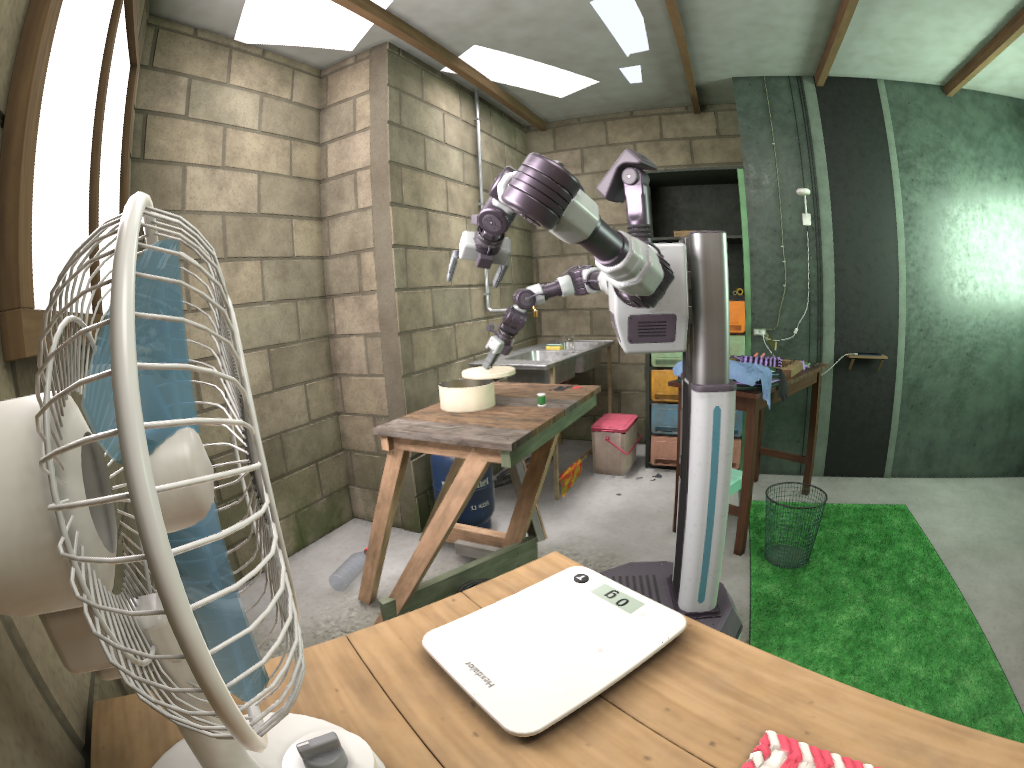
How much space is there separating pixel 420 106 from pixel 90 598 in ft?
8.611

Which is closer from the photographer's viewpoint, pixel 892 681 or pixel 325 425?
pixel 892 681

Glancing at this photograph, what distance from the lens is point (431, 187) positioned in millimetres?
2396

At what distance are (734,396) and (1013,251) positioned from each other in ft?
8.930

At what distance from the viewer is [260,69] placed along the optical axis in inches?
70.48

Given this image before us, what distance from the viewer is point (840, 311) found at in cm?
243.4

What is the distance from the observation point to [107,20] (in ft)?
1.923

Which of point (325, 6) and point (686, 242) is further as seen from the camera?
point (325, 6)

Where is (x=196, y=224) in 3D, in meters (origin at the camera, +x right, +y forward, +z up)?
(-1.258, 1.643, 0.636)

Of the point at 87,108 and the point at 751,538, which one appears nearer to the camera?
the point at 87,108

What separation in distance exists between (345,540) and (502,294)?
1796 mm

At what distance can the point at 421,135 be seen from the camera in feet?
7.512

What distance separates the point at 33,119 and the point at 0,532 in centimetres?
48.9

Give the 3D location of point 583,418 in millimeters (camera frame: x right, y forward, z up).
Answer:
(542, 3748, -262)

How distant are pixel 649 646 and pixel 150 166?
6.835ft

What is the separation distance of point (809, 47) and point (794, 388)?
1.806m

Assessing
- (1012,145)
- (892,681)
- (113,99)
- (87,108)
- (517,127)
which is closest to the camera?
(87,108)

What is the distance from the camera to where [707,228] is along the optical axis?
10.105ft

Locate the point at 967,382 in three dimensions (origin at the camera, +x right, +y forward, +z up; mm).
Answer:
(2764, 2132, 9)

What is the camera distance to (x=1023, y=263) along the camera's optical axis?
1.817 meters

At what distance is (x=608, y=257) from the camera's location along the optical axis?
0.857m

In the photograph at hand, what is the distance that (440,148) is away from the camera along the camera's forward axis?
2448mm

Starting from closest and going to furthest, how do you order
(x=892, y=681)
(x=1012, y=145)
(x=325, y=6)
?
(x=892, y=681)
(x=325, y=6)
(x=1012, y=145)
